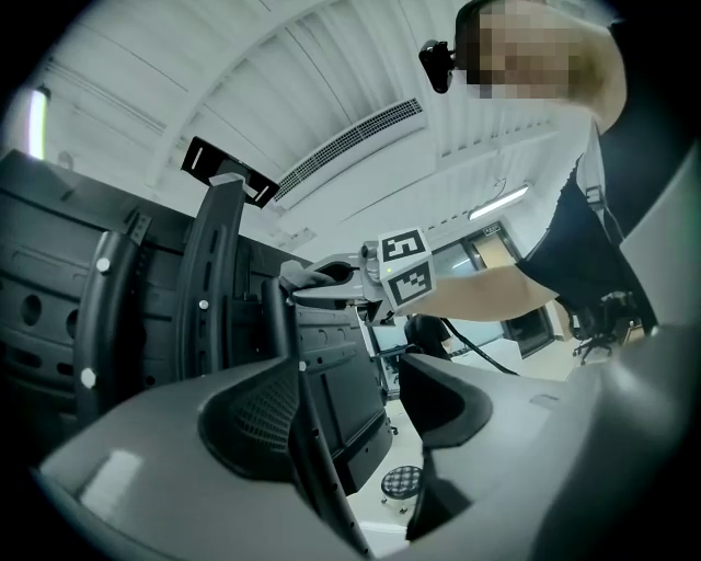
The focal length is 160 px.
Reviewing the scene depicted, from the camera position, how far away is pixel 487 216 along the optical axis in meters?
2.682

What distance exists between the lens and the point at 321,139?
3.846 feet

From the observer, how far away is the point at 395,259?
0.624ft

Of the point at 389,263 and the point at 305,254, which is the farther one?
the point at 305,254

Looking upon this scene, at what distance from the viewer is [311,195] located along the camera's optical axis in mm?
1379

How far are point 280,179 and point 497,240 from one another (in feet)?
13.124

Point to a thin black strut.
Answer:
(318, 438)

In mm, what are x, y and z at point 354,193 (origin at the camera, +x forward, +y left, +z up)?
(1480, -40, 802)

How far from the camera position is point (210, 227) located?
0.691ft

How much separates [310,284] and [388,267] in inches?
4.30

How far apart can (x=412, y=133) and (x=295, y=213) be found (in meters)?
1.253

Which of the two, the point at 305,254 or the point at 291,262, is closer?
the point at 291,262

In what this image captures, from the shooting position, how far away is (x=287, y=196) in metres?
1.303

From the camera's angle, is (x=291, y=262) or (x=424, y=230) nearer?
(x=291, y=262)

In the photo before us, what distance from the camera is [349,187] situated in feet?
4.621

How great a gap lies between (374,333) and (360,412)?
3.417 meters

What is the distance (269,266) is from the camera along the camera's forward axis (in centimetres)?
41.7

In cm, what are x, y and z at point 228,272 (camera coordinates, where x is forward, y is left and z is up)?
(21.5, 18.2, 0.7)
